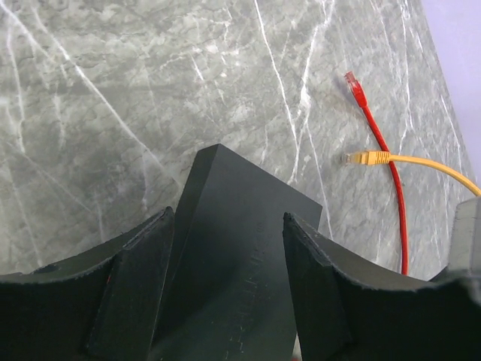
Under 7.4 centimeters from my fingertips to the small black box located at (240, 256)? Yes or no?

Yes

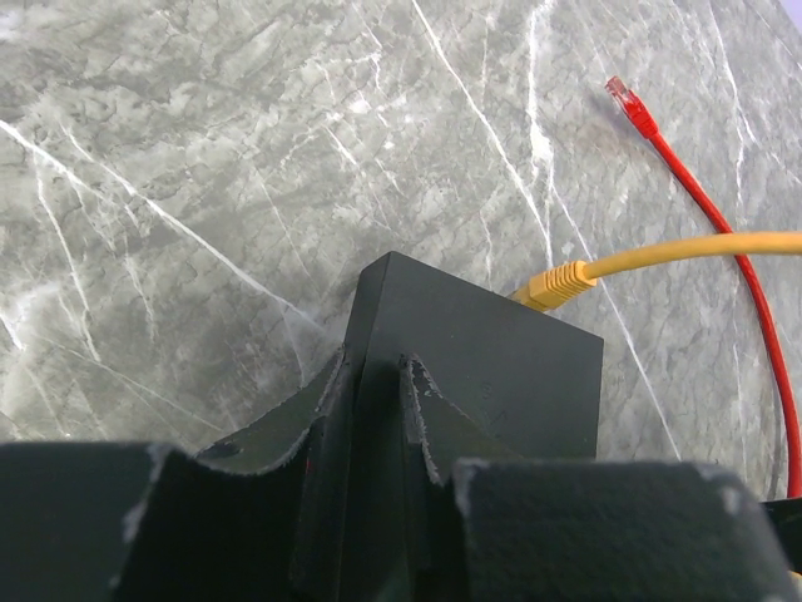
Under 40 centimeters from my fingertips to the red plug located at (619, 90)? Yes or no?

Yes

